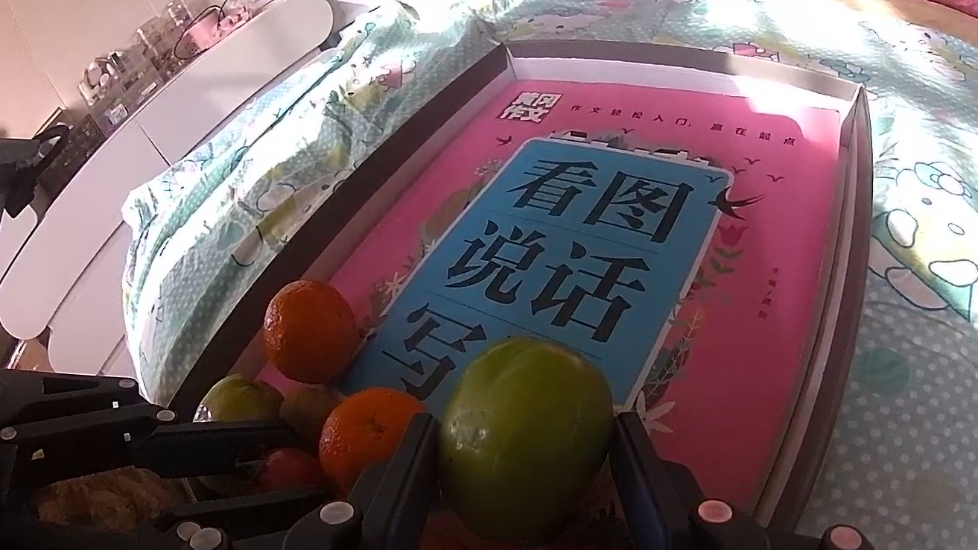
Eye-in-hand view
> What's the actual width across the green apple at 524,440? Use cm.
4.0 cm.
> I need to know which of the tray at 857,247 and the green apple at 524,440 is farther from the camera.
The tray.
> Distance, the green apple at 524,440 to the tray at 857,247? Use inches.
4.8 in.
